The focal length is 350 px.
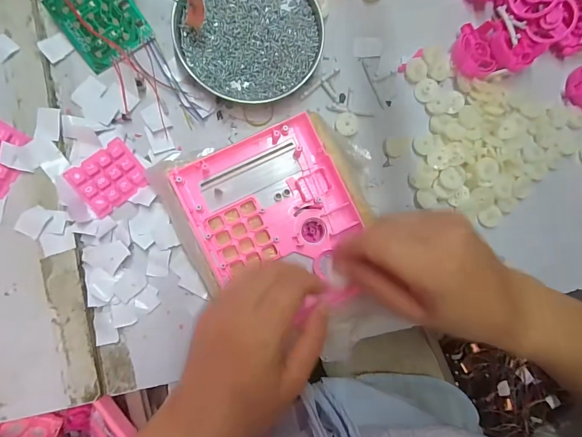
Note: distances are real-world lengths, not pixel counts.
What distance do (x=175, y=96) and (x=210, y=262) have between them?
16.6 cm

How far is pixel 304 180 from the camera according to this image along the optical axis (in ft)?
1.04

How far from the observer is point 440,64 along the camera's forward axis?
0.36 metres

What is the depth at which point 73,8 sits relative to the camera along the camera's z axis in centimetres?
31.5

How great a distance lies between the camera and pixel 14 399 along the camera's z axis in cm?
30.8

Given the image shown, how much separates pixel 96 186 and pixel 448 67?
14.35 inches

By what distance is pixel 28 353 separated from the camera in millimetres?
311

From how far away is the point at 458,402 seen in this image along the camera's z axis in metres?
0.41

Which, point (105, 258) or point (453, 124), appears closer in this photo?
point (105, 258)

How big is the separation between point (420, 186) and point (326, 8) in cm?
20.6

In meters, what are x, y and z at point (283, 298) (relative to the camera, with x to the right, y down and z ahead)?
(-0.005, 0.051, 0.224)

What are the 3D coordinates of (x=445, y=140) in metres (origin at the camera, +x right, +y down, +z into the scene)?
(0.157, -0.079, 0.356)

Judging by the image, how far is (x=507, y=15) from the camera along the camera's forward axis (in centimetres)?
34.9

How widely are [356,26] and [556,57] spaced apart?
0.22 m

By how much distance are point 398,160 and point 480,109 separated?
0.10m

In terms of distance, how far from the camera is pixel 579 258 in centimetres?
38.5

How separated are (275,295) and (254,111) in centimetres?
19.9

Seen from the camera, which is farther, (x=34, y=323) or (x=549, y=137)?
(x=549, y=137)

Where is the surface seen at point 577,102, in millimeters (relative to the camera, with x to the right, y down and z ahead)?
(305, -123, 373)

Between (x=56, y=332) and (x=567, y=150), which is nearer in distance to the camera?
(x=56, y=332)

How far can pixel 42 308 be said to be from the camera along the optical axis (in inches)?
12.24
